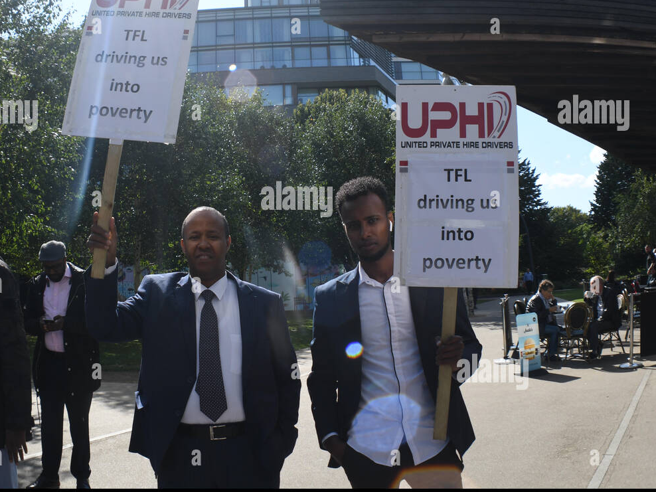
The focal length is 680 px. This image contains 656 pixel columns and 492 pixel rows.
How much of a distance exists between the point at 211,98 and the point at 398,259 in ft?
98.6

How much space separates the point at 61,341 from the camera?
5.69 m

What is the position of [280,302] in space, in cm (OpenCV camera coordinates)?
(-24, 28, 337)

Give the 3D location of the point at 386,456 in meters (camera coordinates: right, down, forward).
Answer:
(0.25, 0.93, 3.04)

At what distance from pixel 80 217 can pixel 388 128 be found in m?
23.3

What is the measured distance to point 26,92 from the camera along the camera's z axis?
1830 cm

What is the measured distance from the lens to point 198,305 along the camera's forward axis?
3.17 meters

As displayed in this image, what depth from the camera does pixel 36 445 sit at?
24.2ft

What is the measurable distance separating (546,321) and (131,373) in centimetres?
876

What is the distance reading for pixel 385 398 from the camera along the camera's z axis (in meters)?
3.11

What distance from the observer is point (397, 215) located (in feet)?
10.6

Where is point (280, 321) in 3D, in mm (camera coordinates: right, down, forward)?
(-231, 364, 3309)

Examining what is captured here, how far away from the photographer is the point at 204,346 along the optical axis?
3.10 metres

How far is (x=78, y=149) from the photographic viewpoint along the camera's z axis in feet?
70.0

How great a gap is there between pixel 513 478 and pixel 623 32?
323 inches

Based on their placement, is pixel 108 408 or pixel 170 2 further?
pixel 108 408

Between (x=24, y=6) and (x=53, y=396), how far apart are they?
14595mm

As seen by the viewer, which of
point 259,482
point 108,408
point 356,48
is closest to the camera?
point 259,482

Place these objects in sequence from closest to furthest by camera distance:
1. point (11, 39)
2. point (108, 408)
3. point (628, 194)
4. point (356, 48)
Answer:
1. point (108, 408)
2. point (11, 39)
3. point (628, 194)
4. point (356, 48)

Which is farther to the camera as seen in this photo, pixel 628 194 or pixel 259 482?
pixel 628 194

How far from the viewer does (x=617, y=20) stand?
10979 mm

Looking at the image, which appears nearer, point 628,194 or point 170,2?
point 170,2

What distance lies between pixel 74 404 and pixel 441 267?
3.85 m
